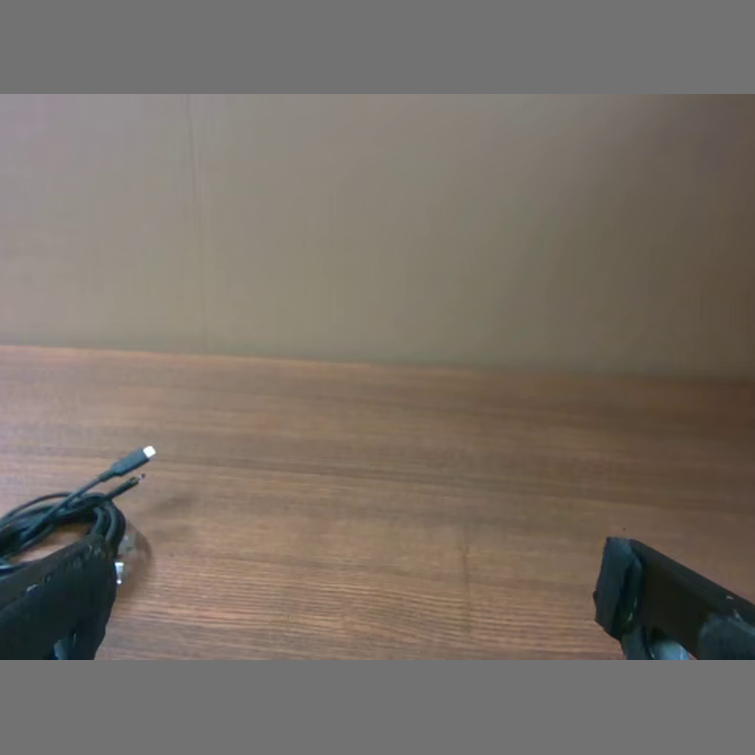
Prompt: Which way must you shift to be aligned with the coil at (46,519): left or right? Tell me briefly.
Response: Looks like left.

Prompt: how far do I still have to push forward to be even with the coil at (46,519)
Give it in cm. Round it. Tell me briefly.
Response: Approx. 20 cm.

